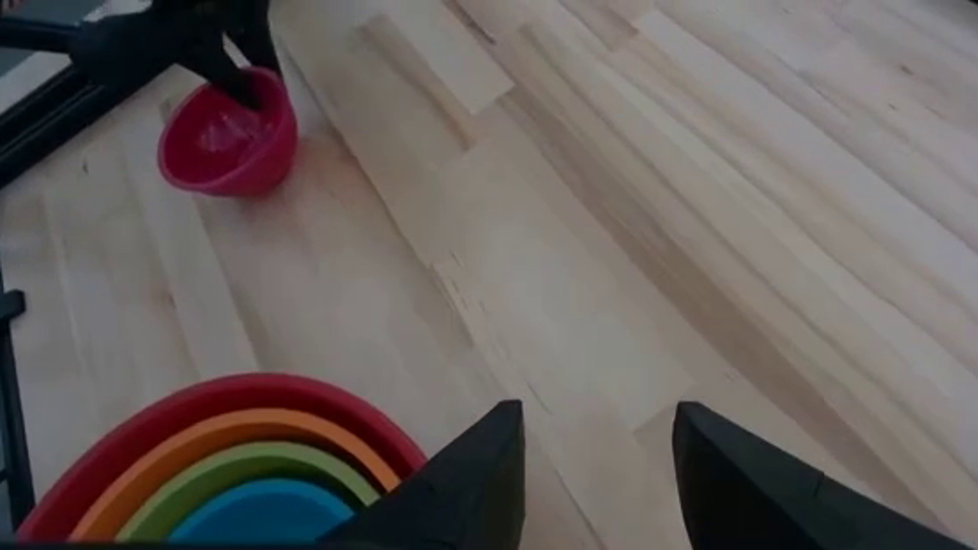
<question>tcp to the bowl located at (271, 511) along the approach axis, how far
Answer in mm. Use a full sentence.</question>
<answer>The fingertips would draw level with the bowl located at (271, 511) after a forward move of 137 millimetres.</answer>
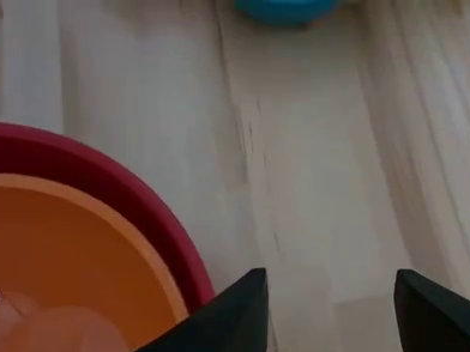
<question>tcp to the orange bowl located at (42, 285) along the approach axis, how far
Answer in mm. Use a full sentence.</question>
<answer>The fingertips would draw level with the orange bowl located at (42, 285) after a forward move of 103 millimetres.</answer>
